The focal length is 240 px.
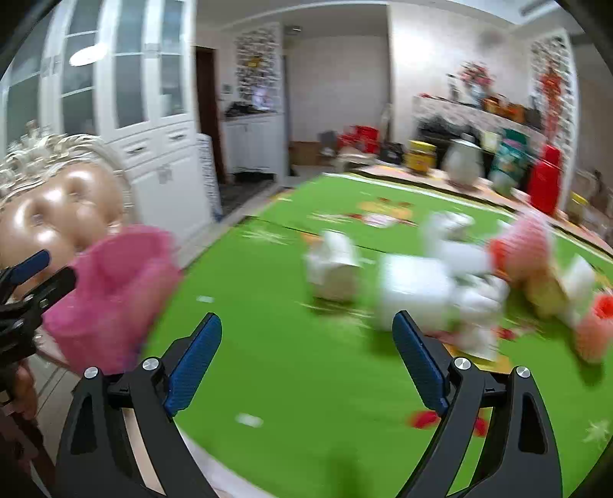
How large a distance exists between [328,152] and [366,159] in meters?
1.422

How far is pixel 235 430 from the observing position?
5.22 inches

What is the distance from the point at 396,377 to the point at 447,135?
2.442 meters

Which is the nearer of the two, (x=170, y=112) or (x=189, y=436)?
(x=189, y=436)

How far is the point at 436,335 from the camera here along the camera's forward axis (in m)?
0.198

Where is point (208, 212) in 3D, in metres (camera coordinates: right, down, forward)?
(-0.912, -0.373, 2.013)

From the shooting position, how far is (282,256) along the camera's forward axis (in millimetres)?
322

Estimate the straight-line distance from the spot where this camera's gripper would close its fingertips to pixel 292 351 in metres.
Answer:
0.087

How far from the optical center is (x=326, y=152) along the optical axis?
375.5 cm

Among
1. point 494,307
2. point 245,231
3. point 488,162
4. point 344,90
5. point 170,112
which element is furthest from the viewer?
point 344,90

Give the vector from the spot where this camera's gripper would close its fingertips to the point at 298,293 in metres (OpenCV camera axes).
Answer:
(-0.012, 0.009, 0.132)

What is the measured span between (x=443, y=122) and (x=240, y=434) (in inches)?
101.15

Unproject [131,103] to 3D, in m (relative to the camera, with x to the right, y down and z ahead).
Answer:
(-1.120, -0.948, 0.949)

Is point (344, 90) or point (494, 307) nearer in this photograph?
point (494, 307)

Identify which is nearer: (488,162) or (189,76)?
(189,76)

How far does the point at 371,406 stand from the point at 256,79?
3735 mm

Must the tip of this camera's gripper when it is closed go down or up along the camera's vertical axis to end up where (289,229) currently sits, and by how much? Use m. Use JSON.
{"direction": "up", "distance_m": 0.075}

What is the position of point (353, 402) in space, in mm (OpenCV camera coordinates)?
(35, 115, 154)

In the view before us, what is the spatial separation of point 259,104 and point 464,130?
8.868 feet

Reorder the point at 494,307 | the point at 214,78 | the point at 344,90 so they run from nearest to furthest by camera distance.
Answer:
the point at 494,307, the point at 214,78, the point at 344,90

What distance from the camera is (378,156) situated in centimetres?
236.6

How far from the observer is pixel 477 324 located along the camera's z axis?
169 millimetres

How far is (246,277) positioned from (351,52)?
4.106 meters

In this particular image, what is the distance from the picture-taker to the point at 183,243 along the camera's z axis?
68.52 inches

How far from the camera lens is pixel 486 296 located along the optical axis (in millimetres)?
175

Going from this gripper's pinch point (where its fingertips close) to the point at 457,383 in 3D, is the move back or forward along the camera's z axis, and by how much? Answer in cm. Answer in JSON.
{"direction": "back", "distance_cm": 7.1}

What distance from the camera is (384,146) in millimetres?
2259
